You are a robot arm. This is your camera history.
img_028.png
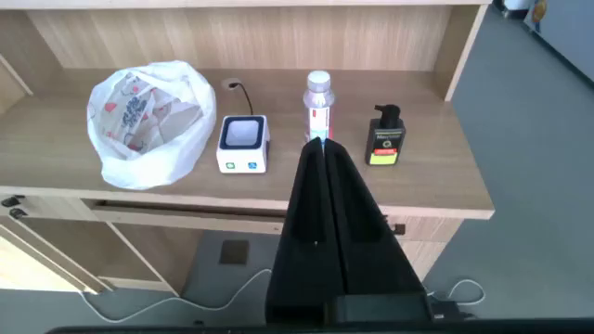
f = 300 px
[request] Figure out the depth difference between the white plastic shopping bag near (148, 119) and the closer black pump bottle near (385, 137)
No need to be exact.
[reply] 15 cm
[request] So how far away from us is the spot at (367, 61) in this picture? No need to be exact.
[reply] 84 cm
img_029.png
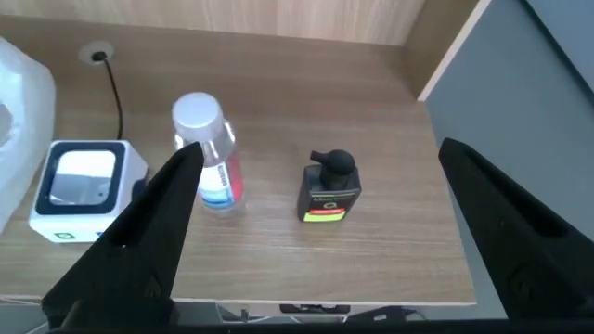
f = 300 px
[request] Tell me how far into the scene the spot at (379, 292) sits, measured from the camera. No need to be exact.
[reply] 38 cm
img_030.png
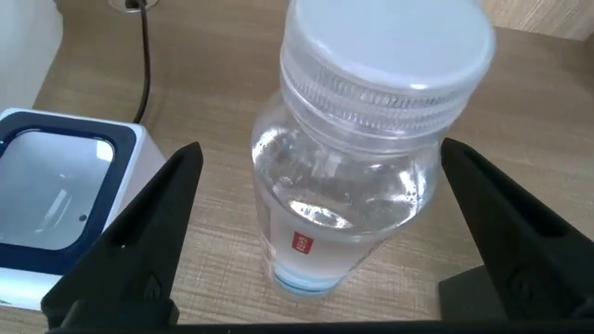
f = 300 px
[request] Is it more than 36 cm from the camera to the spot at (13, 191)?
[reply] no
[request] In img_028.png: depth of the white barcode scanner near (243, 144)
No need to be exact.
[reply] 61 cm
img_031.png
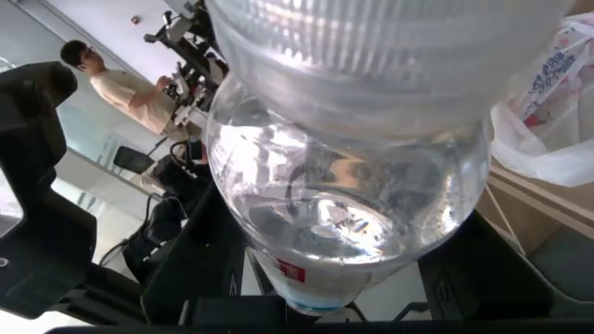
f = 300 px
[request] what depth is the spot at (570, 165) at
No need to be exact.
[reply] 45 cm
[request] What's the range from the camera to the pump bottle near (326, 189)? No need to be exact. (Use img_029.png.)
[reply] 33 cm
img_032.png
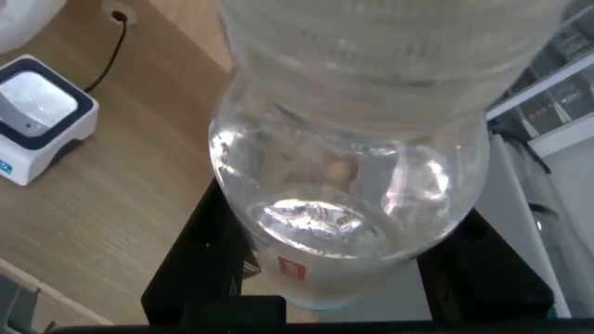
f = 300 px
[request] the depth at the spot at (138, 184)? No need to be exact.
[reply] 42 cm
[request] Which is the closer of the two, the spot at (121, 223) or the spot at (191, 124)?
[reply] the spot at (121, 223)
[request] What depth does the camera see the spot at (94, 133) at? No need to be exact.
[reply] 42 cm
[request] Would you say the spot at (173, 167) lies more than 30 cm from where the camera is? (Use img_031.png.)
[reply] yes
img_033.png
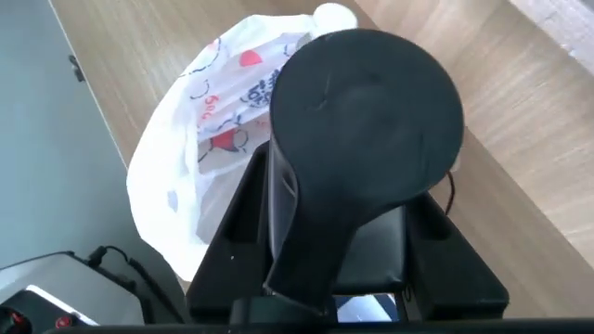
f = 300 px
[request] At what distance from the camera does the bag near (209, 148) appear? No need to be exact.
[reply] 38 cm
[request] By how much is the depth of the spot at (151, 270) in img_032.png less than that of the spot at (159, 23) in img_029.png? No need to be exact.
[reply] 17 cm
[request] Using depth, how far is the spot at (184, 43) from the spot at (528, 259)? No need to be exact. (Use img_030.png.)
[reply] 34 cm
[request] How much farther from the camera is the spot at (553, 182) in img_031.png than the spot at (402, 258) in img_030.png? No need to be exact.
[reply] 25 cm
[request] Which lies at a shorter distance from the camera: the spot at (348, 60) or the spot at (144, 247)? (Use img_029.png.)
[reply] the spot at (144, 247)
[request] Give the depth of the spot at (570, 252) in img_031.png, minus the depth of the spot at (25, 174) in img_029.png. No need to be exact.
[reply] 60 cm
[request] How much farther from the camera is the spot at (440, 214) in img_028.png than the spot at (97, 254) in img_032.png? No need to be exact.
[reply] 22 cm
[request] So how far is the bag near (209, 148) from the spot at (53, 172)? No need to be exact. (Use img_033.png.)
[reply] 93 cm
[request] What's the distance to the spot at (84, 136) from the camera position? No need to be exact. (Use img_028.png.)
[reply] 72 cm
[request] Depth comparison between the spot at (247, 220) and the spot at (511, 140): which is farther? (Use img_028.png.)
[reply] the spot at (511, 140)
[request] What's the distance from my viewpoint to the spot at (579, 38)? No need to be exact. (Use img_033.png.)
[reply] 21 cm
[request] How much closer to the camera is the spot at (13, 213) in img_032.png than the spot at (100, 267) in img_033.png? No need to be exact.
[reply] 47 cm
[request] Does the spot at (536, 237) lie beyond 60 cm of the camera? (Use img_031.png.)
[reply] yes
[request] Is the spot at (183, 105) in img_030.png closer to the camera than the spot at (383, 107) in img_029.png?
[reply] yes
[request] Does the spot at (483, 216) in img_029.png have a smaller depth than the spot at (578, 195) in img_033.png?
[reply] yes
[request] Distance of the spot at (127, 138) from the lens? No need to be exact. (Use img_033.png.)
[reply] 39 cm
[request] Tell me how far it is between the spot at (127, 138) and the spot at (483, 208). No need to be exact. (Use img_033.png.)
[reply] 50 cm
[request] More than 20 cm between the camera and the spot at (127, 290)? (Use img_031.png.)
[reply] yes
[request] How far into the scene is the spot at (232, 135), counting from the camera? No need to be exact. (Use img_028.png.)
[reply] 63 cm
